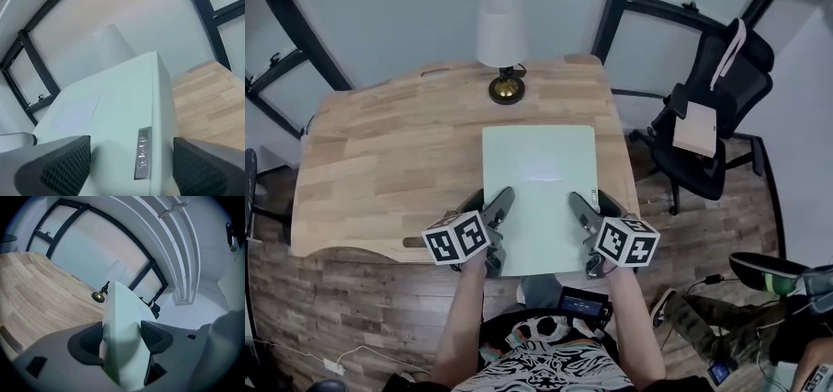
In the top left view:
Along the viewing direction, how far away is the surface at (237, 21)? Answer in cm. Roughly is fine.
About 66 centimetres.

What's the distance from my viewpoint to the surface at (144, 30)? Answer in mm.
About 912 millimetres.

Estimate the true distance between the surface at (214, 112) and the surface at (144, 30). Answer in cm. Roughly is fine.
About 81 centimetres.

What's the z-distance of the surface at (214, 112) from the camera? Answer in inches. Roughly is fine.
About 13 inches.

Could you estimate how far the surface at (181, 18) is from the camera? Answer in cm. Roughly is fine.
About 79 centimetres.

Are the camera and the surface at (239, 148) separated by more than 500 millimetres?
No.

